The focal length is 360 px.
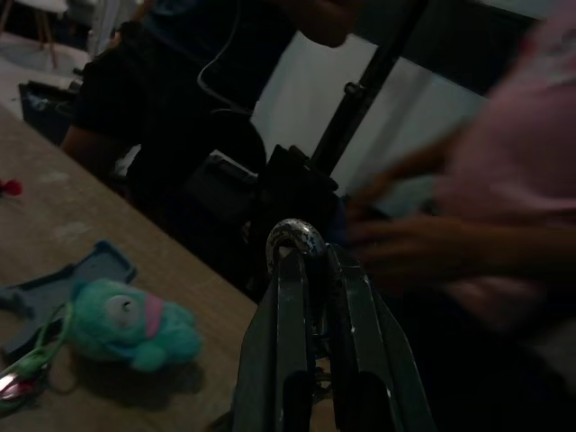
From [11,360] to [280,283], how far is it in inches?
9.92

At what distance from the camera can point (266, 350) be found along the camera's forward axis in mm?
68

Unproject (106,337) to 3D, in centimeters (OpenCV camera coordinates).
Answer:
(-12.2, 8.0, 23.8)

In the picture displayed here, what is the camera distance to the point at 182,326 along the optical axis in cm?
27.3

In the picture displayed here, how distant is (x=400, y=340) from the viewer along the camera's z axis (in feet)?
0.244

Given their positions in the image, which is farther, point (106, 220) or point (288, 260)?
point (106, 220)

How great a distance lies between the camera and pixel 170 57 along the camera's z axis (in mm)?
836

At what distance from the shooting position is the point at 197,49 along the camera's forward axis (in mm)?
833

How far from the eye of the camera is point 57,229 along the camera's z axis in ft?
1.171

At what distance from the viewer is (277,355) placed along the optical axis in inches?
2.58

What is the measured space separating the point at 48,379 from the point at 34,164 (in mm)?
286

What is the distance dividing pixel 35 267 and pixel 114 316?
12.2cm

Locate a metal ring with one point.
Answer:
[296, 239]

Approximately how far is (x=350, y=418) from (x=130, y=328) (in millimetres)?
220

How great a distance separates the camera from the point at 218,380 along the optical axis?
0.295 meters

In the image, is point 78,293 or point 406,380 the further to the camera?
point 78,293

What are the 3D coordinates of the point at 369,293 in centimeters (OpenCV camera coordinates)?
(1.8, 1.8, 8.2)

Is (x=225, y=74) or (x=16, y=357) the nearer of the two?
(x=16, y=357)
